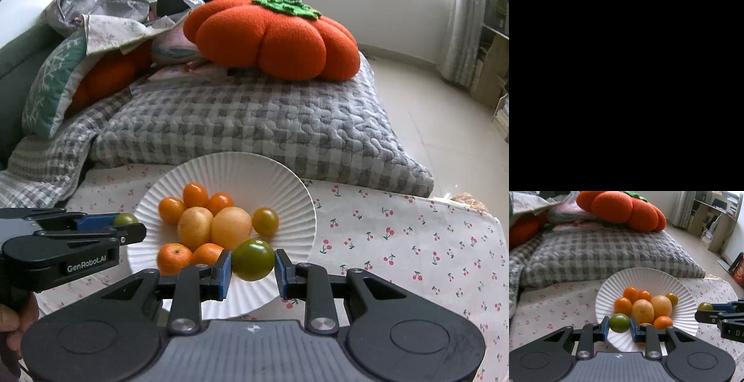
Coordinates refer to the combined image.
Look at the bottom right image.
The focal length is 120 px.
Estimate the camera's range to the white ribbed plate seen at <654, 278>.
28.8 cm.
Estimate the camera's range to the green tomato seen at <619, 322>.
14.3 cm.
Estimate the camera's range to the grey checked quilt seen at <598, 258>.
28.9 cm.
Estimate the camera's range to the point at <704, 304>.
15.6 cm.
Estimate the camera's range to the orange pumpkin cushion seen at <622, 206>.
29.7 cm.
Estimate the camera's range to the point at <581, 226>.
36.7 cm.
